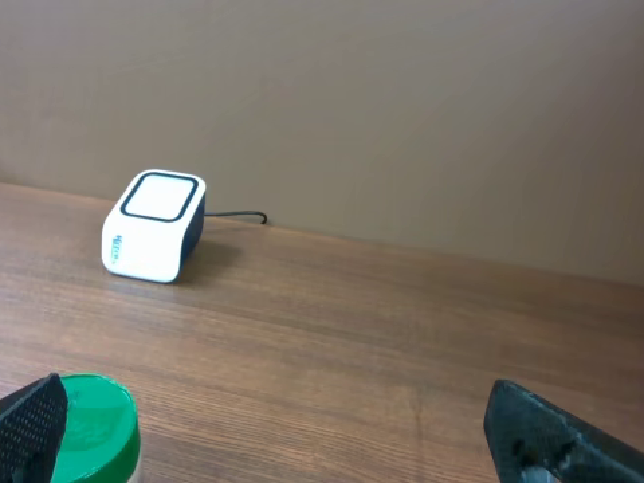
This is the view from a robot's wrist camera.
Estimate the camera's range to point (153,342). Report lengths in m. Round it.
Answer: 0.37
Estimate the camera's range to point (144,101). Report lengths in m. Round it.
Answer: 0.58
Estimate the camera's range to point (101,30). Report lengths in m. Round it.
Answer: 0.54
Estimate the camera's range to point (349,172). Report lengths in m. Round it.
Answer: 0.60
